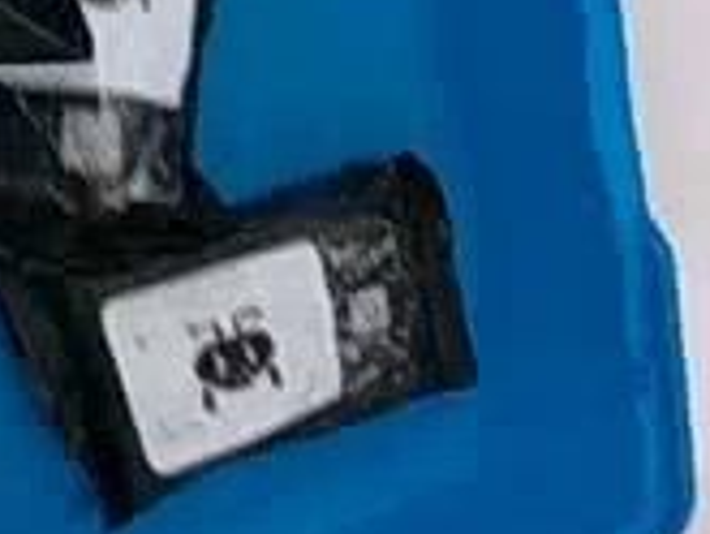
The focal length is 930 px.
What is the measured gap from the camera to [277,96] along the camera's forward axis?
0.303 metres

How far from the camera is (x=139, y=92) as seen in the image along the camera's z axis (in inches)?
9.86

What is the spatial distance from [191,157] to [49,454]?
4.10 inches

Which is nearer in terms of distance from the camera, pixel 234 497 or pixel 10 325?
pixel 10 325

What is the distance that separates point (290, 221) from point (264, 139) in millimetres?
32

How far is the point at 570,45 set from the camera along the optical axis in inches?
10.86

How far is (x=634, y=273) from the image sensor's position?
295mm

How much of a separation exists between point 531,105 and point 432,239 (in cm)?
5.4

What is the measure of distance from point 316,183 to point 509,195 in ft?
0.221

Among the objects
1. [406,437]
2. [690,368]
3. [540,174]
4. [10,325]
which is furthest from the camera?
[690,368]

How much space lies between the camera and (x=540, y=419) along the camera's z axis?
356 mm

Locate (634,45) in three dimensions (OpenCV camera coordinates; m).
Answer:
(0.109, -0.086, 0.358)

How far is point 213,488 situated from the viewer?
0.327 m

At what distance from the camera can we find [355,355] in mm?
303

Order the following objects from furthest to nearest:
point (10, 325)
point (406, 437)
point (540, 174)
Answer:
point (406, 437) > point (540, 174) > point (10, 325)

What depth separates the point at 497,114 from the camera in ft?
1.024

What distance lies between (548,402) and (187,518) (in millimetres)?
139

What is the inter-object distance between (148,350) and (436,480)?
0.470 feet

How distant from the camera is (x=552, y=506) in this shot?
1.118ft

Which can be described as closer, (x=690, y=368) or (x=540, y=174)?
(x=540, y=174)

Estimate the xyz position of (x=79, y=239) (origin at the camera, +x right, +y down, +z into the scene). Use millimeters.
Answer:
(-72, -7, 251)

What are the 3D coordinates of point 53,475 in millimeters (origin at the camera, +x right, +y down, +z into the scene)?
(-94, 66, 296)

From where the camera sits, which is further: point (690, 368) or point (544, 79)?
point (690, 368)
